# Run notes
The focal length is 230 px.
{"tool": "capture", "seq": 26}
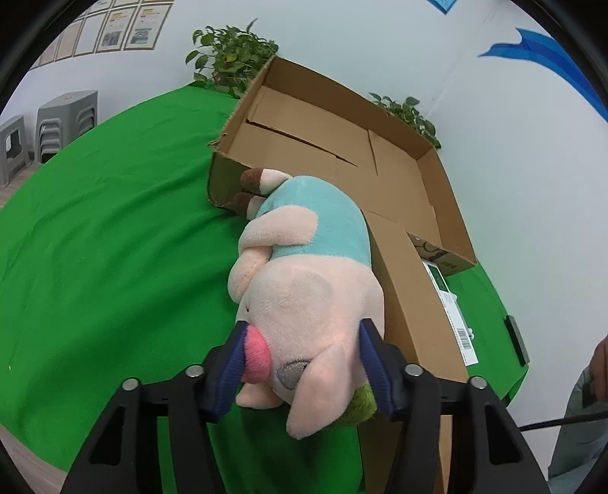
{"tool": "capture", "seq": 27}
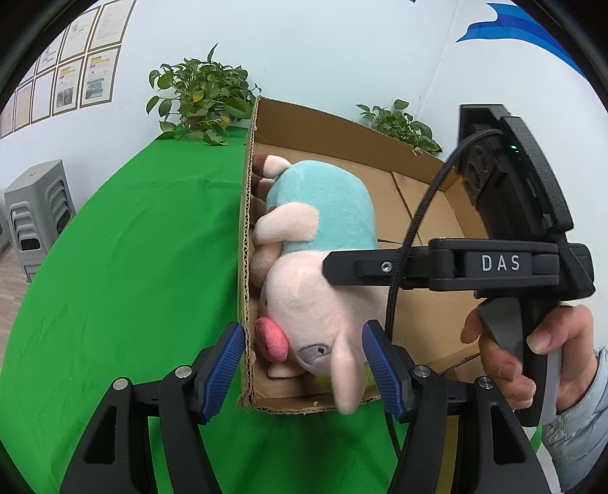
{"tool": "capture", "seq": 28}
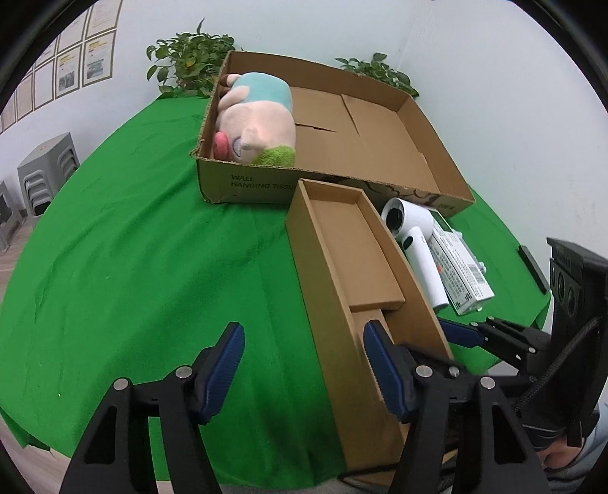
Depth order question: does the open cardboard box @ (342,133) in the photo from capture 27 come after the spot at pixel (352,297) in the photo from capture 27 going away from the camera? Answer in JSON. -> {"answer": true}
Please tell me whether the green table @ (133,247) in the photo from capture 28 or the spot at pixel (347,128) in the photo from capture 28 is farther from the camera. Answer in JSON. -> {"answer": "spot at pixel (347,128) in the photo from capture 28"}
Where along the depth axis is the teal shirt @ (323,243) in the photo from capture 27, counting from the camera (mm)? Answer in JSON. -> {"answer_mm": 141}
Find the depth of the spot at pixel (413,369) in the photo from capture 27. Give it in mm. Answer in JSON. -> {"answer_mm": 71}
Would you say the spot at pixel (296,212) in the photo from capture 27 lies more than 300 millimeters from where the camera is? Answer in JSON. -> {"answer": false}
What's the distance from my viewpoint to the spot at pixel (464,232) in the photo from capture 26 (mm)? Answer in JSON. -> {"answer_mm": 381}
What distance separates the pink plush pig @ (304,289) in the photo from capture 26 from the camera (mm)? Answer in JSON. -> {"answer_mm": 116}
